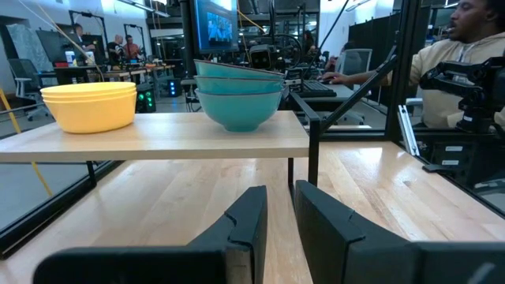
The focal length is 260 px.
Query: Would the yellow bowl seen at [99, 115] make it through a 9cm-wide passage? Reply YES or NO.
Result: YES
Query: Looking at this photo, what's the depth of the yellow bowl seen at [99, 115]? Tell me briefly.
Result: 34.5cm from the camera.
